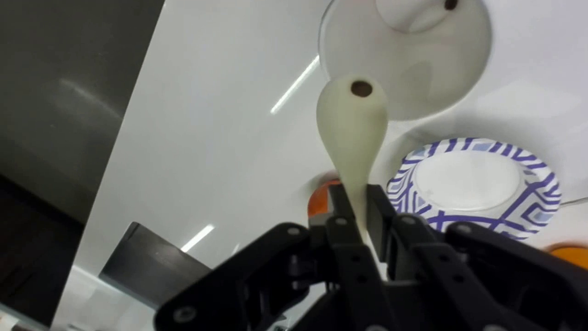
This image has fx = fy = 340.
Q: Taking depth into account, what's the distance between the spot at pixel [144, 133] and the spot at pixel [136, 37]?
A: 38.8 centimeters
B: 66.9 centimeters
C: 115.4 centimeters
A: C: 115.4 centimeters
Q: the spot at pixel [194, 84] or the spot at pixel [144, 133] nearer to camera
A: the spot at pixel [194, 84]
B: the spot at pixel [144, 133]
A: A: the spot at pixel [194, 84]
Q: Distance from the spot at pixel [308, 191] to the spot at pixel [551, 54]?
A: 14.8 centimeters
B: 7.4 centimeters
C: 29.9 centimeters
D: 3.6 centimeters
A: C: 29.9 centimeters
Q: From the camera's point of view, is the spot at pixel [136, 37] more than 60 centimeters away?
A: Yes
B: No
A: A: Yes
Q: Find the distance between the spot at pixel [194, 84] and the spot at pixel [6, 265].
A: 480.4 centimeters
B: 271.0 centimeters
C: 152.8 centimeters
A: B: 271.0 centimeters
